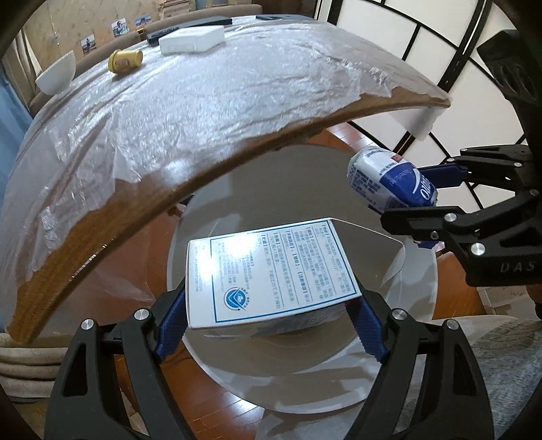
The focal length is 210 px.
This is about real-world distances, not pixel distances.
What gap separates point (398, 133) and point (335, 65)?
3.754ft

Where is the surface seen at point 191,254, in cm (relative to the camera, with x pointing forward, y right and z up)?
(8.7, -3.4, -1.5)

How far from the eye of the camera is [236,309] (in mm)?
71

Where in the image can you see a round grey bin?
[305, 382]

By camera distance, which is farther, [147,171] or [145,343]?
[147,171]

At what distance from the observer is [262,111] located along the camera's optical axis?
11.7 cm

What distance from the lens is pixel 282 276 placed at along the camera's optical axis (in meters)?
0.078

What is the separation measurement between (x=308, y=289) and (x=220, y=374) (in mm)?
121

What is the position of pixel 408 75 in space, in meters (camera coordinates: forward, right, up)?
(0.204, 0.214, 0.223)

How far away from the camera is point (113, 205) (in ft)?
0.278

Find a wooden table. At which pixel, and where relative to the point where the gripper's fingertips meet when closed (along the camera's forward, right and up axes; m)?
(102,244), offset (-0.054, -0.081, 0.023)

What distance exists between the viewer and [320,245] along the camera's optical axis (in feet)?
0.286

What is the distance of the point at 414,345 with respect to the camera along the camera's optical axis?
50 mm

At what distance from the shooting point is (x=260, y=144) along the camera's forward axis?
107 millimetres

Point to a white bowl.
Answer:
[56, 76]

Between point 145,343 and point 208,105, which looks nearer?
point 145,343

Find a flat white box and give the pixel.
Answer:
(191, 39)

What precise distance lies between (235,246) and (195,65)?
179mm

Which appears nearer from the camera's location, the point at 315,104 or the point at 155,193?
the point at 155,193

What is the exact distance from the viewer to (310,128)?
0.391ft

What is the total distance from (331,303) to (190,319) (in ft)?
0.177
